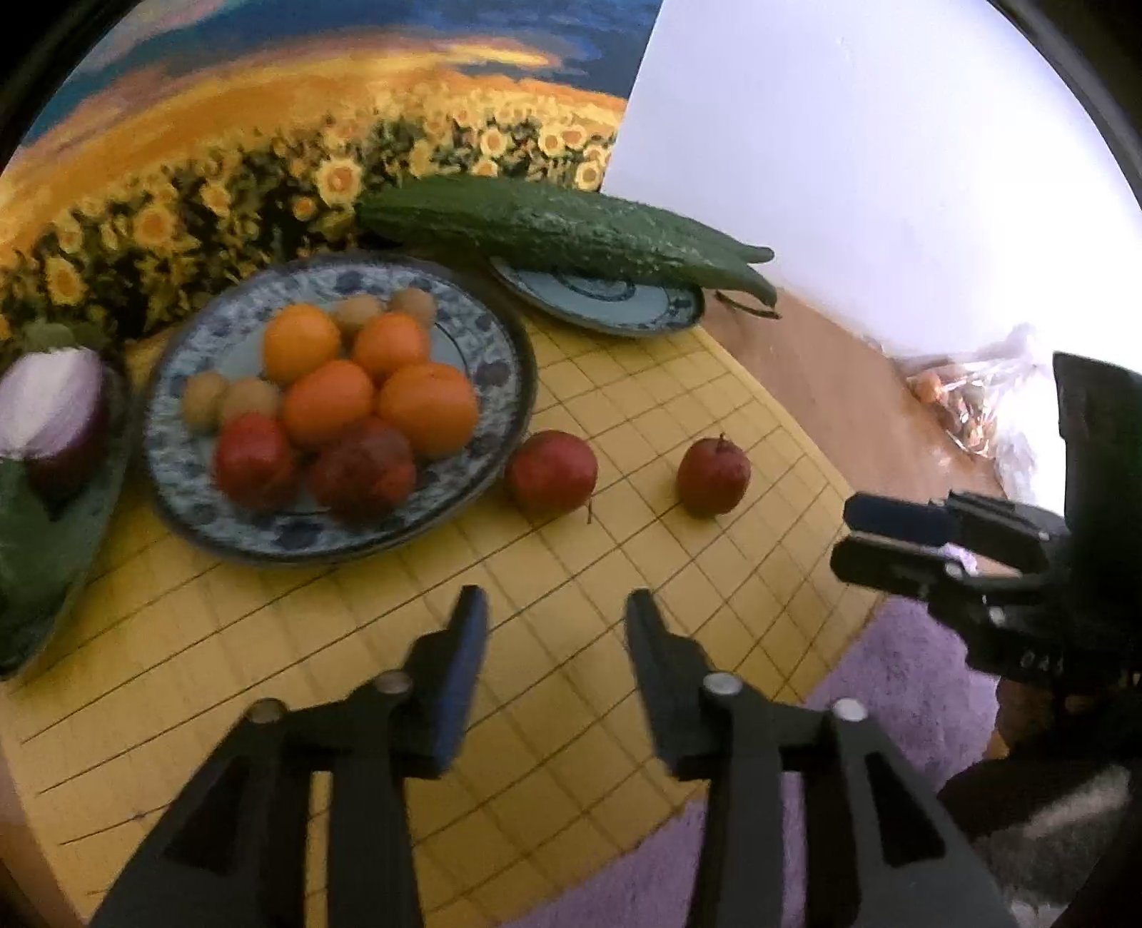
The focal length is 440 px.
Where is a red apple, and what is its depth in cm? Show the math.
Position in the image: (715, 468)
Endpoints: (693, 516), (731, 441)
Size in pixels = sqrt((731 - 693)^2 + (516 - 441)^2) = 84 px
True size ≈ 3.4 cm
Depth = focal length * true size / size in pixels = 440 * 3.4 / 84 = 17.8 cm
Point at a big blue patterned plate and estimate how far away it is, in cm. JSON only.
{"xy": [477, 340], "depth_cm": 18.9}
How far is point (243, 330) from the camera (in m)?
0.162
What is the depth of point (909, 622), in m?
0.169
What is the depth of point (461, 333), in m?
0.192
